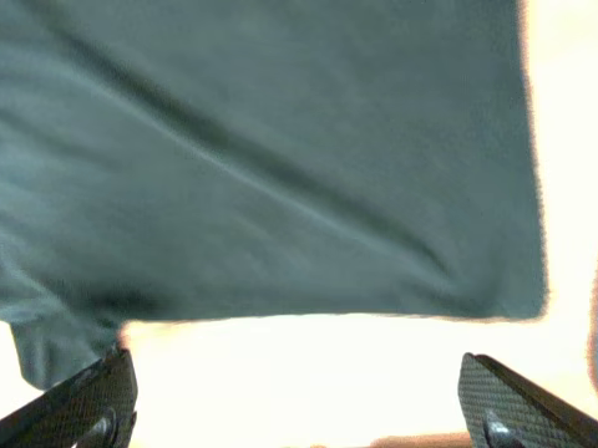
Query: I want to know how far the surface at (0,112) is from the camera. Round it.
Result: approximately 33 cm
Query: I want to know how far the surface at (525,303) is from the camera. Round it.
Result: approximately 26 cm
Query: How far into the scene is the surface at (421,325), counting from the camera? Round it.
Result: approximately 30 cm
